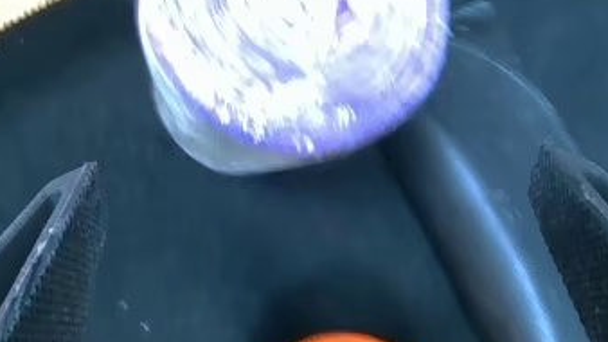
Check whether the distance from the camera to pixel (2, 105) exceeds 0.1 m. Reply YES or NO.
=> YES
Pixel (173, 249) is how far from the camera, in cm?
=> around 21 cm
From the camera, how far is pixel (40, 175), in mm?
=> around 205 mm
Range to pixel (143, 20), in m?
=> around 0.11 m
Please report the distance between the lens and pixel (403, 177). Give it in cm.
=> around 23 cm
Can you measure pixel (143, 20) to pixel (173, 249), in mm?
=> around 116 mm
